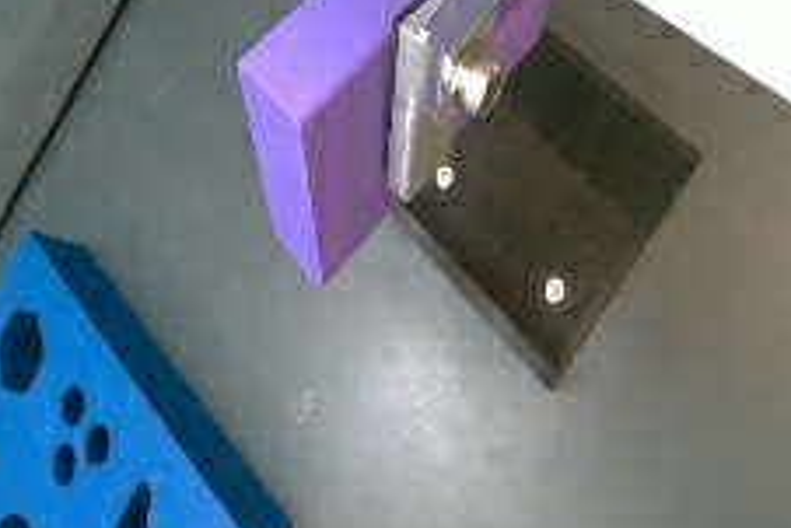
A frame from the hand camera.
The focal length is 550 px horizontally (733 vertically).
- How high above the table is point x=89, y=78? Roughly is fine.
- 0 in
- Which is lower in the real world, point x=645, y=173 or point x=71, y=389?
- point x=645, y=173
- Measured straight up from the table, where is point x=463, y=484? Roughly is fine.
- 0 in
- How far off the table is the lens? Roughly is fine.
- 12 in
